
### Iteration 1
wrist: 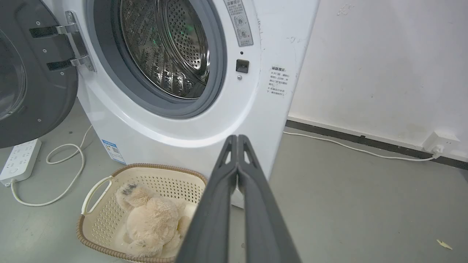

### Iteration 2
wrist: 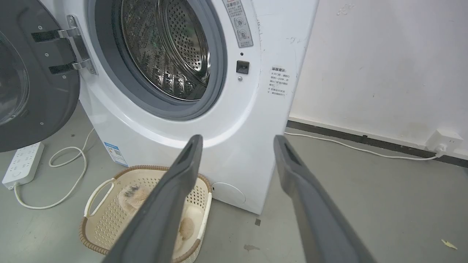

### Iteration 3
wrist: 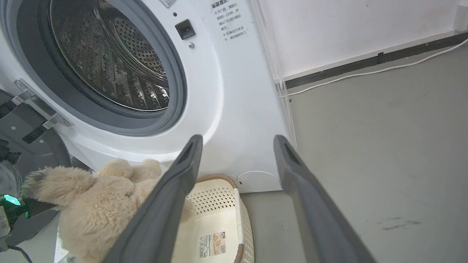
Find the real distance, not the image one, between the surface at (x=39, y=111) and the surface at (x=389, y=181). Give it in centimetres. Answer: 87.0 cm
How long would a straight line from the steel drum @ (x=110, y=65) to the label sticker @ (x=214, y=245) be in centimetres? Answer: 59.1 cm
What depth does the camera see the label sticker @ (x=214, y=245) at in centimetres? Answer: 49.6 cm
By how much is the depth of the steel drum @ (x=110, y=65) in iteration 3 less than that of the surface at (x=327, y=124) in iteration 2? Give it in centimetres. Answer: 36.6 cm
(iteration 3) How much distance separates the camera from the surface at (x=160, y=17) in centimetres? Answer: 24.4 cm
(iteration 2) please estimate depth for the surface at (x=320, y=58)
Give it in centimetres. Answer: 72.0 cm
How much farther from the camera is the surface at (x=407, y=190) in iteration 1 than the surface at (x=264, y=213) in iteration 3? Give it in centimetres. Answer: 16.8 cm
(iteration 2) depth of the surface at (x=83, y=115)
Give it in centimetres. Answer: 102.5 cm
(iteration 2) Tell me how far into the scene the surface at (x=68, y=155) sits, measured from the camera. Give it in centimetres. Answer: 78.5 cm
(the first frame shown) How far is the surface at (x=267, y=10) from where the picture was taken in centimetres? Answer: 24.0 cm
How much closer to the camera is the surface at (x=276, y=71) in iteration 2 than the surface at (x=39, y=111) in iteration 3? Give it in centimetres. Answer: 12.0 cm
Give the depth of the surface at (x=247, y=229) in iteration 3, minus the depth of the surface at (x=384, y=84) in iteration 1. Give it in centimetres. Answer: -28.7 cm
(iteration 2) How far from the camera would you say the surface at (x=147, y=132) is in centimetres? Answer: 52.6 cm
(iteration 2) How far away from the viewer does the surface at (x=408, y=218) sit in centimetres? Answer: 58.0 cm
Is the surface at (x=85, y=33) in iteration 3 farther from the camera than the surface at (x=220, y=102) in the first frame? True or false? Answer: True
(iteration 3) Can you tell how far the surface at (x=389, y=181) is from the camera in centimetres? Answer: 43.6 cm
